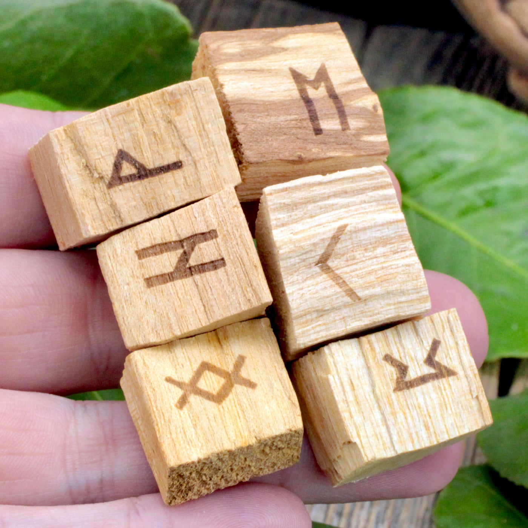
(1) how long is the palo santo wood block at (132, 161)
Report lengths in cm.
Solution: 2.2 cm
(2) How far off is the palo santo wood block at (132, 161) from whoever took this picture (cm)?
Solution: 9.7 cm
